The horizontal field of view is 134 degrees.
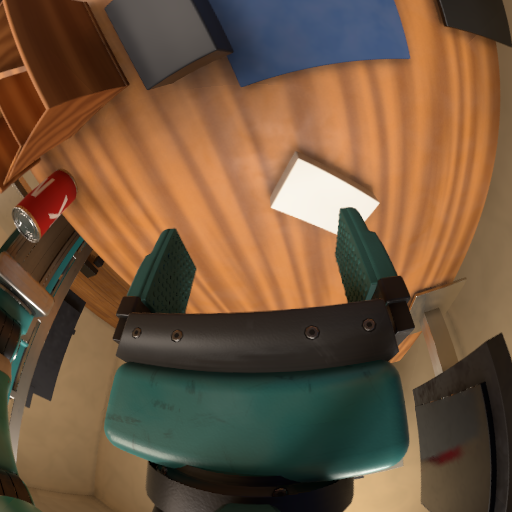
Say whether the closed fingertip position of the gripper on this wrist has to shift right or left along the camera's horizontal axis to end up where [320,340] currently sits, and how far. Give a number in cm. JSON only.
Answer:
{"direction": "right", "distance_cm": 1.7}

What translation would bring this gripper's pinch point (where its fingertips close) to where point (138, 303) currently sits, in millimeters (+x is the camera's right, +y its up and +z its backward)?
(-55, -30, 44)

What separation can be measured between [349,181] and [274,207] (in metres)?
0.103

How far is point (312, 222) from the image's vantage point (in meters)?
0.284

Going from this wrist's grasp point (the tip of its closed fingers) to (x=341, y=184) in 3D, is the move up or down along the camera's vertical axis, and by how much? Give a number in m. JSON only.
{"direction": "up", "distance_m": 0.077}

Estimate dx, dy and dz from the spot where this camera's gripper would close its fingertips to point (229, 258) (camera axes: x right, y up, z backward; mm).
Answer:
(-48, -13, -250)

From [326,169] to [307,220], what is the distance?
0.073 metres

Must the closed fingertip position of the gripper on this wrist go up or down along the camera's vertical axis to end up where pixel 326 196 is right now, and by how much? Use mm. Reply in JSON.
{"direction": "up", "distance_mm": 65}

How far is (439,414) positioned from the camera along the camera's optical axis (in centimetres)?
31.7

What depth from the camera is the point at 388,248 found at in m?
0.349

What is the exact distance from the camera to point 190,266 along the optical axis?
5.48 inches

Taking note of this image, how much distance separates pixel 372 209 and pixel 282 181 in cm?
12.9

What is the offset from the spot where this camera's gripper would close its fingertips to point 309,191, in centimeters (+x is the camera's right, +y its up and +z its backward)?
(6.3, 6.9, -12.0)

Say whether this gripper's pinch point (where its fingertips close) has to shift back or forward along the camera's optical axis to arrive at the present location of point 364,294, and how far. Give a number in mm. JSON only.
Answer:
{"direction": "back", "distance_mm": 49}

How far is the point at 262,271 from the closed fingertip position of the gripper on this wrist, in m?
0.275

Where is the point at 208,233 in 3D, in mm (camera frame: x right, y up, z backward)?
(-76, 36, -341)

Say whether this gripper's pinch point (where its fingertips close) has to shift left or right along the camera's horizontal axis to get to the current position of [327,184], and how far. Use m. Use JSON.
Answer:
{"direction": "right", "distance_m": 0.084}

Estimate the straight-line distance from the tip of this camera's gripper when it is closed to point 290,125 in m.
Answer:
0.170

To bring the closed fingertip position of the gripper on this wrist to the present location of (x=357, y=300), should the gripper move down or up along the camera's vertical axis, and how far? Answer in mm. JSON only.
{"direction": "down", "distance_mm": 30}

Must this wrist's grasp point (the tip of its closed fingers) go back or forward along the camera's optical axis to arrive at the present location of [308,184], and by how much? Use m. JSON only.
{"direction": "forward", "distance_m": 0.113}
